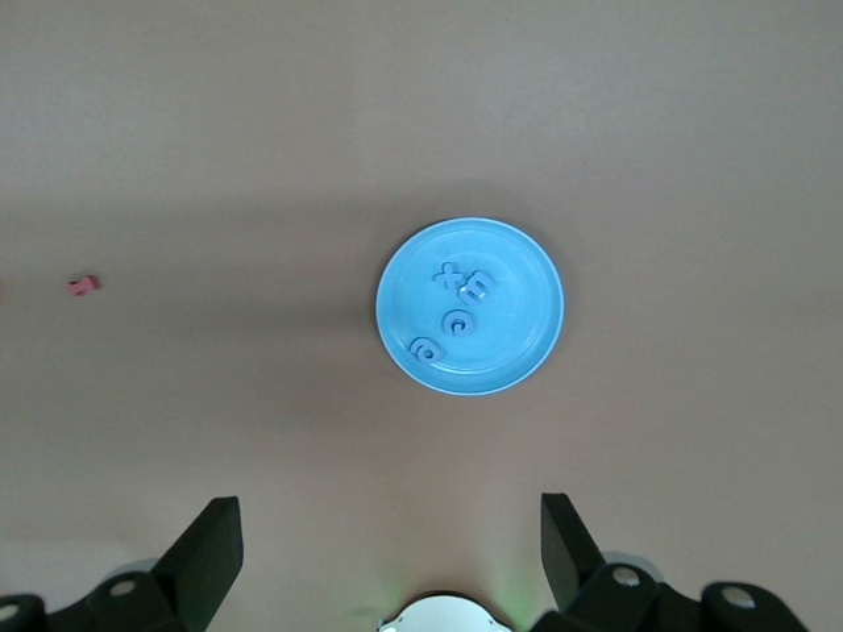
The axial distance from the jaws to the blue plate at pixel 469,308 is 40.2cm.
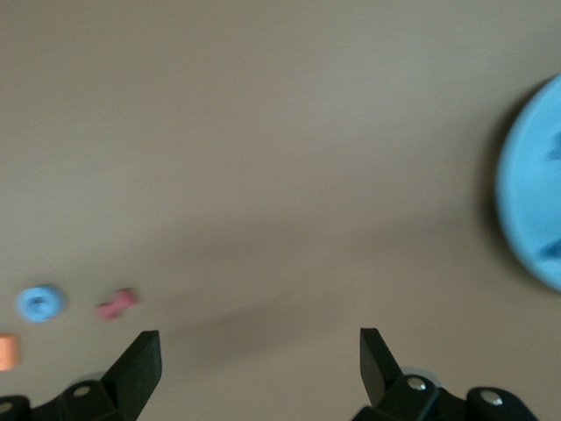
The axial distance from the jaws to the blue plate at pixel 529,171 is 12.3cm.
